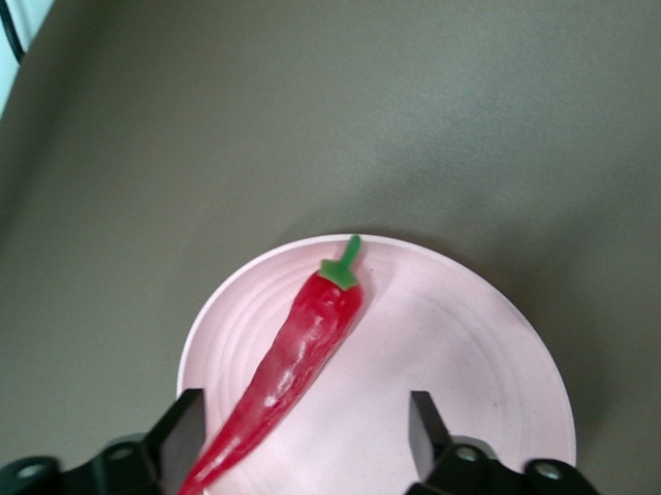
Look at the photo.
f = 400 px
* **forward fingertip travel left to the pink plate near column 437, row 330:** 3.9 cm
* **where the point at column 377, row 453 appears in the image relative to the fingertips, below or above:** Below
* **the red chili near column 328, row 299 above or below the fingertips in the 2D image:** Above
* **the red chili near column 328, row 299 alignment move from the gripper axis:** 0.8 cm right, then 3.9 cm up
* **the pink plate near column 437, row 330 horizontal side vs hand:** Right
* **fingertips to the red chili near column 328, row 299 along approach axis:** 2.0 cm
